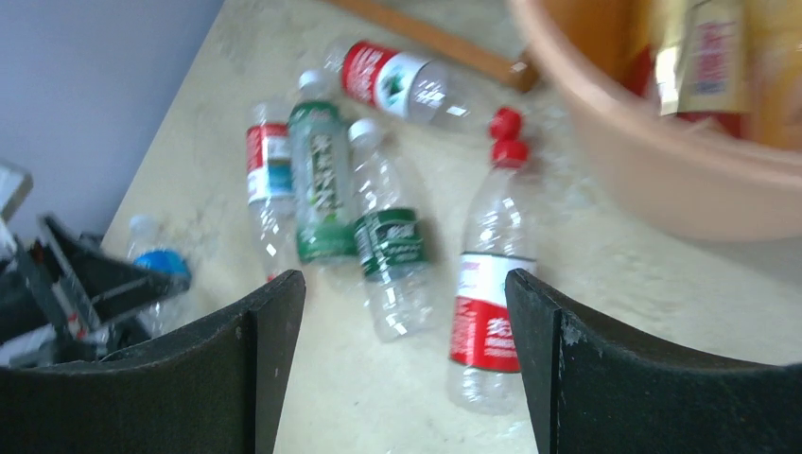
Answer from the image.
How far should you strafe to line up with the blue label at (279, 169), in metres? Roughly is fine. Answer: The TCP must translate sideways to align with the blue label at (279, 169), by 0.14 metres left.
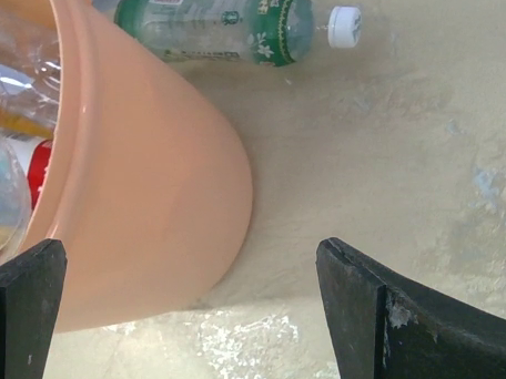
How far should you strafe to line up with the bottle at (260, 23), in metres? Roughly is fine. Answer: The TCP must translate sideways to align with the bottle at (260, 23), by 0.05 metres right.
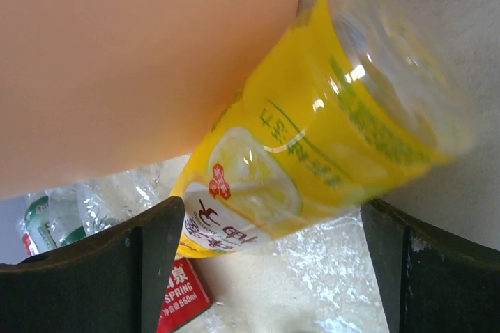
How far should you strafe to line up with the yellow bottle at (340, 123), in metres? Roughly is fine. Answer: The TCP must translate sideways to align with the yellow bottle at (340, 123), by 0.02 metres right.
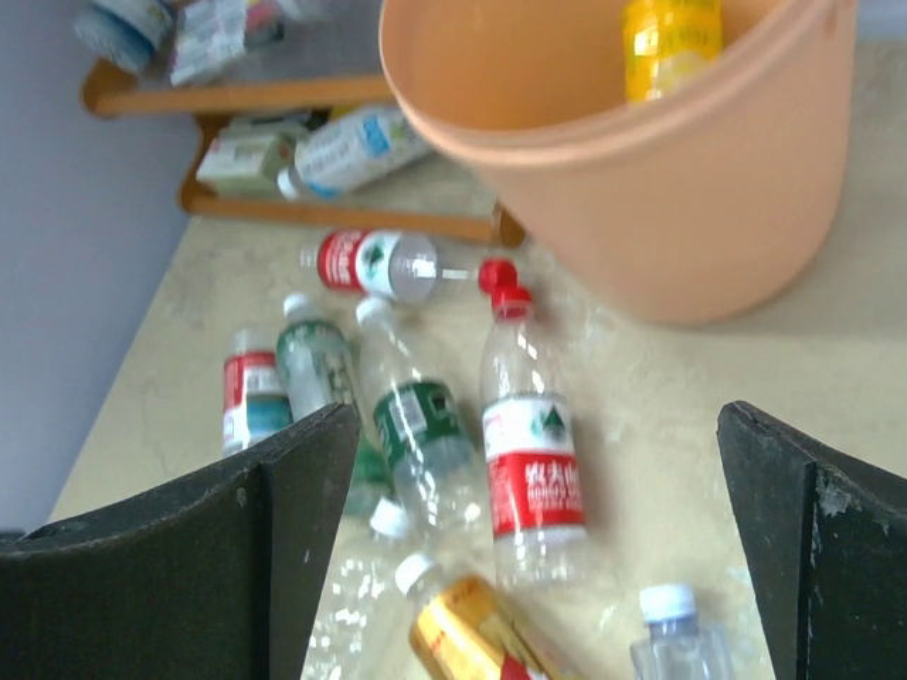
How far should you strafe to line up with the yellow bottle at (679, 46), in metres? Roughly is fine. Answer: The TCP must translate sideways to align with the yellow bottle at (679, 46), by 0.09 metres right.
